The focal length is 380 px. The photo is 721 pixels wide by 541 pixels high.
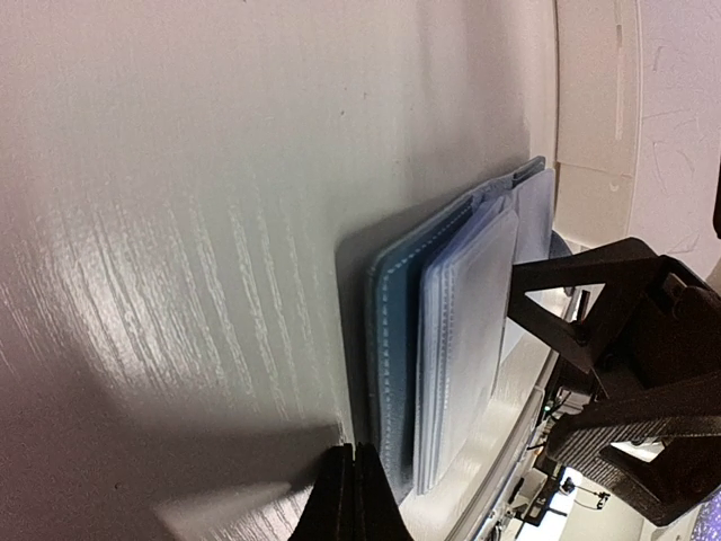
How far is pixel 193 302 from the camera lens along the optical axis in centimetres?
5.4

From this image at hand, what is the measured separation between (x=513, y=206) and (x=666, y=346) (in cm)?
9.3

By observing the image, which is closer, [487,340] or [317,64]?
[317,64]

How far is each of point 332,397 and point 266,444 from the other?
0.068 ft

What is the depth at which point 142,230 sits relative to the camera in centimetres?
4.5

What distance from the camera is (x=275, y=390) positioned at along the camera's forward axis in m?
0.07

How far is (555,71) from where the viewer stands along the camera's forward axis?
0.715ft

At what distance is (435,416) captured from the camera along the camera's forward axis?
0.351 feet

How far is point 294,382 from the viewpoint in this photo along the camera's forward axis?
7.5 cm

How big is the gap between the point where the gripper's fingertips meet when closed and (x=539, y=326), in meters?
0.11

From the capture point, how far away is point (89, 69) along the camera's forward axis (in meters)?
0.03

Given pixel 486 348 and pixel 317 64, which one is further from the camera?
pixel 486 348

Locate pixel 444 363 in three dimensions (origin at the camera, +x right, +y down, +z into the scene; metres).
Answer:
(0.026, 0.027, 0.102)

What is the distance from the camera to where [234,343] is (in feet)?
0.20

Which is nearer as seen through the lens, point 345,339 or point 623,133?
point 345,339

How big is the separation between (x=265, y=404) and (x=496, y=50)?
0.461ft

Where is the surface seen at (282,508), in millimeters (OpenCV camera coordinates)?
(-17, 61, 81)

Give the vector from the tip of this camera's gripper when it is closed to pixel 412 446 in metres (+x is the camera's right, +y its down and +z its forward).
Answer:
(0.020, 0.004, 0.017)

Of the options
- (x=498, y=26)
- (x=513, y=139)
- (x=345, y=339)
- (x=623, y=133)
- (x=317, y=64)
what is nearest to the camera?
(x=317, y=64)

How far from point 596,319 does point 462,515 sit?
10.52 inches

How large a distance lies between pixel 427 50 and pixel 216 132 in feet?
0.21

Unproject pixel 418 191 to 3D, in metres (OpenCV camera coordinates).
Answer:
(0.018, -0.019, 0.097)

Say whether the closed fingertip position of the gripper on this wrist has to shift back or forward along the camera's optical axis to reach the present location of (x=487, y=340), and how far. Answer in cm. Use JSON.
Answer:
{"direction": "forward", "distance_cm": 3.9}

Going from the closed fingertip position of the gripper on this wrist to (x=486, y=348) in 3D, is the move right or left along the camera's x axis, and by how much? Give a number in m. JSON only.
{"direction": "right", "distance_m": 0.051}

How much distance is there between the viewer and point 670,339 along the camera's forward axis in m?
0.12

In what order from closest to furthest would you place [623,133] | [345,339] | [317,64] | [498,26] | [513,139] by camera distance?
[317,64], [345,339], [498,26], [513,139], [623,133]
